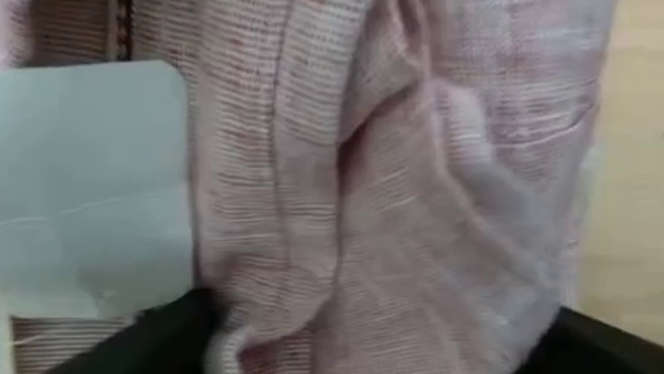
What is the direct line distance between pixel (170, 249) and the pale label near (60, 176)?
A. 0.3 cm B. 2.5 cm C. 1.2 cm D. 0.6 cm
Answer: B
From this vantage point, how far off is the pale label near (60, 176)?
A. 9.2 cm B. 5.0 cm
Answer: A
Depth of the pink cloth near (396, 176) from the viewer?
A. 15.3 cm B. 27.1 cm C. 8.6 cm
Answer: C
